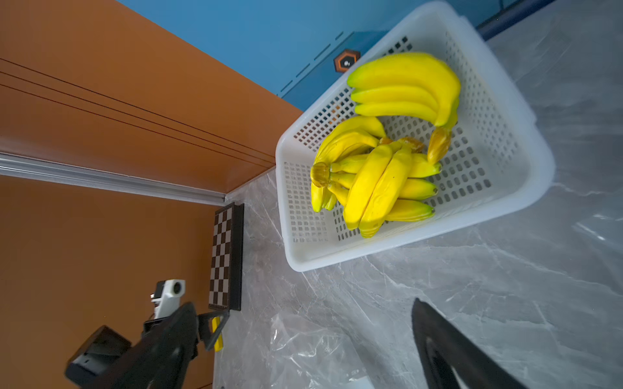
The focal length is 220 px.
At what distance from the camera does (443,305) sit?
0.298 meters

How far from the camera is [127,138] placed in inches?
20.74

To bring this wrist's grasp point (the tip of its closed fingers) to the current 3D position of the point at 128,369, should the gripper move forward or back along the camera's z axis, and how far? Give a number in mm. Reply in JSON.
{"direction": "back", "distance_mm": 33}

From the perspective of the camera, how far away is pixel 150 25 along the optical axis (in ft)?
0.960

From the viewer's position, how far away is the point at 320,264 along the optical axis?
13.03 inches

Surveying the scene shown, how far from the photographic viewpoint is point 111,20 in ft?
0.933

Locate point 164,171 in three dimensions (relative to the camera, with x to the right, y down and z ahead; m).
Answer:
(-0.455, -0.055, 0.705)

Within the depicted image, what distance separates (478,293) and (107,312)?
0.899 meters

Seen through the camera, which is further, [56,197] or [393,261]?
[56,197]

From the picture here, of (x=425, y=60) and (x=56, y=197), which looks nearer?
(x=425, y=60)

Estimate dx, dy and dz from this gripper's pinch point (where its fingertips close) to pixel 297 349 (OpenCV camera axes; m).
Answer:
(-0.018, 0.272, 0.378)

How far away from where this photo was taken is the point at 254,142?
57.1cm

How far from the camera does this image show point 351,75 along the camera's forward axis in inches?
13.44

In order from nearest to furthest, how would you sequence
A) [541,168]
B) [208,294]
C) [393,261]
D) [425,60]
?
[541,168] → [425,60] → [393,261] → [208,294]

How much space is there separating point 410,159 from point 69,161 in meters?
0.866

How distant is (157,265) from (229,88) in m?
0.648

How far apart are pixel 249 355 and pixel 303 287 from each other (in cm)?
28.2

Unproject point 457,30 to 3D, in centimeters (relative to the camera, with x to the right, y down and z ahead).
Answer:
(17.3, -16.9, 24.7)

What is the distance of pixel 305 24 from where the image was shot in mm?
307

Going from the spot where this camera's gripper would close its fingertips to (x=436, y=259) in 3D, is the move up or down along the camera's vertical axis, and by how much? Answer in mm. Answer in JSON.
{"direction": "down", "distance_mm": 42}

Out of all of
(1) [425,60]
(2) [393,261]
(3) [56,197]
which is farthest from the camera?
(3) [56,197]

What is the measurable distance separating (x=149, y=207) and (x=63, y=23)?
59.7cm

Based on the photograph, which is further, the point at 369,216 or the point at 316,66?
the point at 316,66

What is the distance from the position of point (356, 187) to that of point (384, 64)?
6.51 inches

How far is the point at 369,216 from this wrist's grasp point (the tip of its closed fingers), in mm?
245

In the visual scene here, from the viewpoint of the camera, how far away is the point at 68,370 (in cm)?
33.7

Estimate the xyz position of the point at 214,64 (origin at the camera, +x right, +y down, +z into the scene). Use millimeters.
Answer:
(-147, -190, 355)
